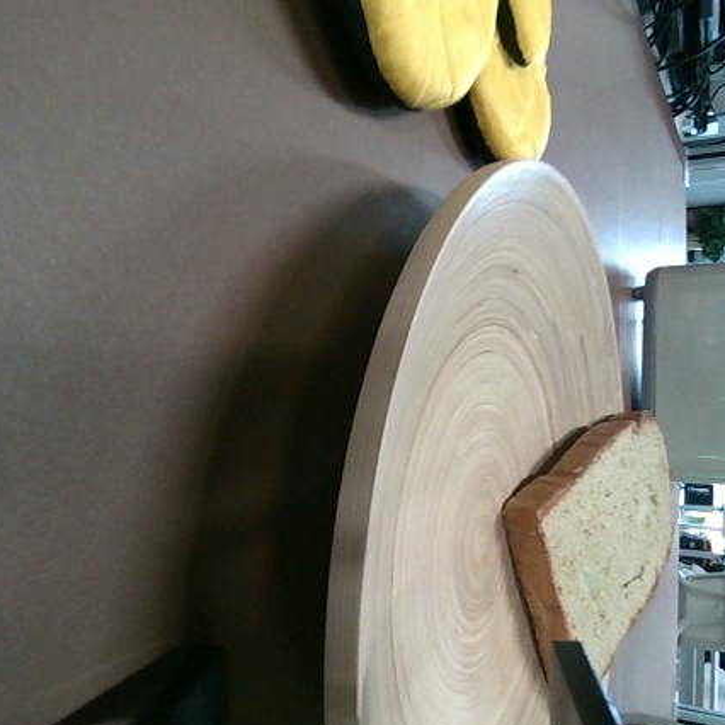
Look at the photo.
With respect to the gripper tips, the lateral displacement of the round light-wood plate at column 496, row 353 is 1.5 inches right.
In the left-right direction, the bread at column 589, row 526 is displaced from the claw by 3.5 inches right.
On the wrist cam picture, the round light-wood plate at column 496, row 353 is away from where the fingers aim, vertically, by 3.1 inches up.
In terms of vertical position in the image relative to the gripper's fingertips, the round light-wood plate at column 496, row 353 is further up.
